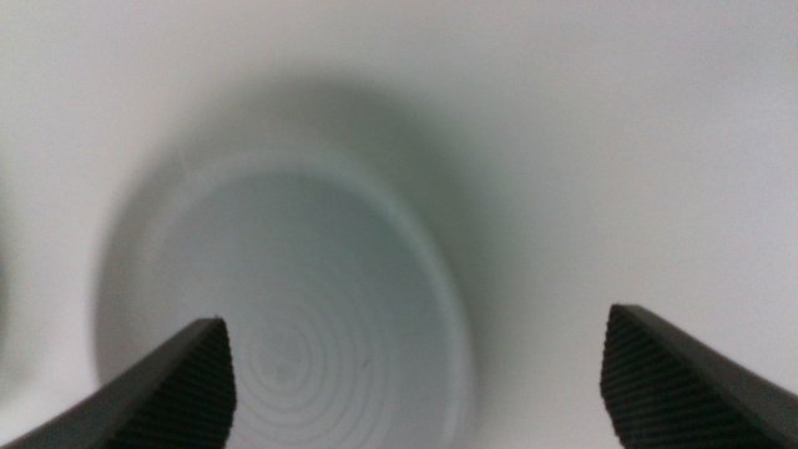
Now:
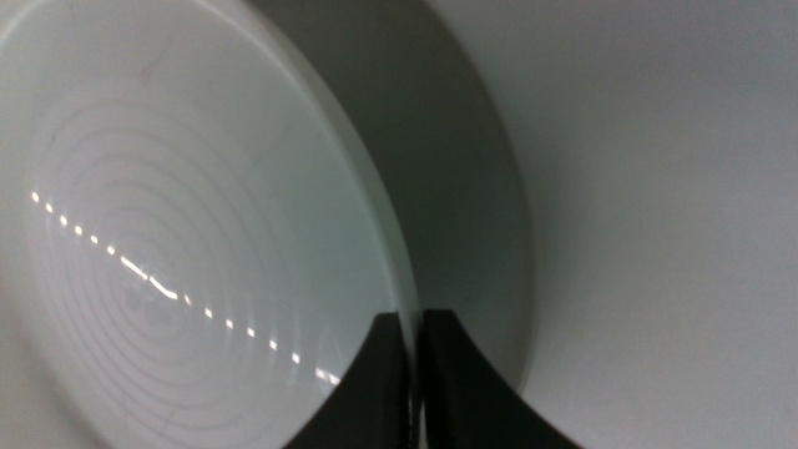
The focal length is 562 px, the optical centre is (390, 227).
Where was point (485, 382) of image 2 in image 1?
on the gripper
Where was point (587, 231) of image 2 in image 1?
[497, 353]
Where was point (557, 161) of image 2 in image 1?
[473, 305]
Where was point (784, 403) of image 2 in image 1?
out of view
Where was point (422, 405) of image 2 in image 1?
on the gripper
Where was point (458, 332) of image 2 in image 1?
on the gripper
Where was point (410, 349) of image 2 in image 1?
on the gripper
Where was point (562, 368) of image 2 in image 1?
out of view
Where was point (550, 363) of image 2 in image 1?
out of view
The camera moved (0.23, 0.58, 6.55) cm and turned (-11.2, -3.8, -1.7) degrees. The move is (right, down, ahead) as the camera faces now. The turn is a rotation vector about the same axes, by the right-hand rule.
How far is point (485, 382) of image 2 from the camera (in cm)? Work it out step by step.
In image 1: it moves with the camera, so can't triangulate
Depth ≈ 8.7 cm
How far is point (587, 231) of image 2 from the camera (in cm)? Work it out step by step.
In image 1: (497, 353)
Lens distortion: small
With the camera's turn undone = (497, 353) rotated by (11.2, 3.8, 1.7) degrees = (531, 246)
Parallax in x = 531 − 587 = -56 px
Pixels from centre = 531 − 390 = 141 px
Depth = (focal length × move right − pixels from centre × move ahead) / parallax = (562 × 0.23 − 141 × 6.55) / (-56) = (129.26 − 923.55) / (-56) = -794.29 / (-56) = 14.2 cm
